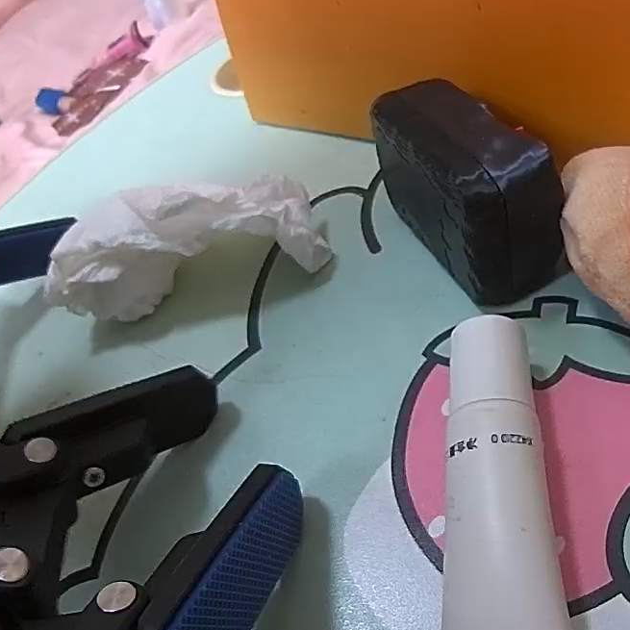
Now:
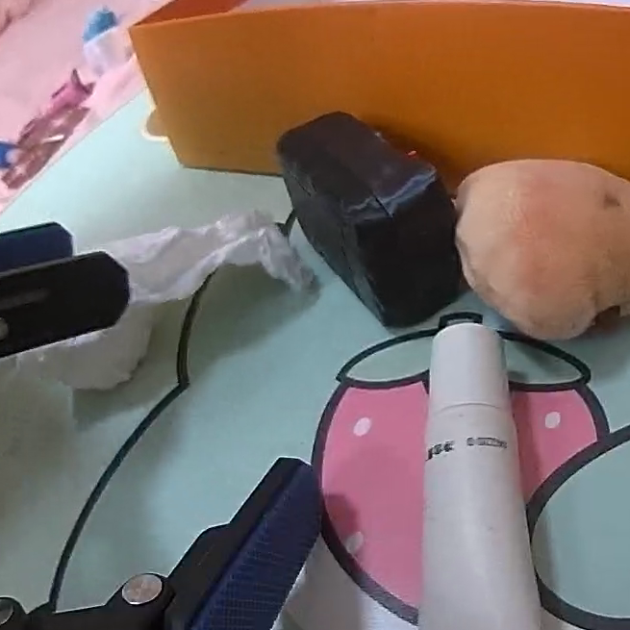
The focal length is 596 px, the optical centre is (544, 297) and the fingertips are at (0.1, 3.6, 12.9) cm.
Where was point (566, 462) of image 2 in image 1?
out of view
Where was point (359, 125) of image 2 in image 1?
[462, 94]
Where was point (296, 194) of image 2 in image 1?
[389, 161]
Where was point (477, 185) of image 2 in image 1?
[586, 167]
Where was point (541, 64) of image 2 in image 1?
out of view
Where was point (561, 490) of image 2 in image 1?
out of view
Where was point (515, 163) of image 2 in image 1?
[623, 149]
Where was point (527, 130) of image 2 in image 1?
out of view
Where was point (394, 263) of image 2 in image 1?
[497, 240]
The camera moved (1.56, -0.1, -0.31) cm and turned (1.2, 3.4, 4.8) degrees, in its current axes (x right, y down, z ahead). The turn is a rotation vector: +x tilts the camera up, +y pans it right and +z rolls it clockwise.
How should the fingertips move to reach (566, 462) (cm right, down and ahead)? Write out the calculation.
Same point in image 1: out of view, so can't triangulate
Depth: about 12.6 cm
Right of the camera = (x - centre x) * depth / focal length = (566 - 544) * 12.6 / 596 = 0.5 cm
Down from the camera = (y - centre y) * depth / focal length = (462 - 297) * 12.6 / 596 = 3.5 cm
Offset = (right, down, depth) - fingertips = (0.5, 3.5, 12.6) - (0.1, 3.6, 12.9) = (0.4, -0.1, -0.3) cm
Would closing now pinch that exact spot? yes
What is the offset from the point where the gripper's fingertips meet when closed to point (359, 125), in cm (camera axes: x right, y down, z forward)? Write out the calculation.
Same point in image 1: (462, 94)
Lens distortion: too large to triangulate
Depth: about 15.1 cm
Right of the camera: about -5.0 cm
Down from the camera: about -4.7 cm
Offset = (right, down, depth) - fingertips = (-5.0, -4.7, 15.1) - (0.1, 3.6, 12.9) = (-5.1, -8.3, 2.2) cm
Would closing now pinch that exact spot? no
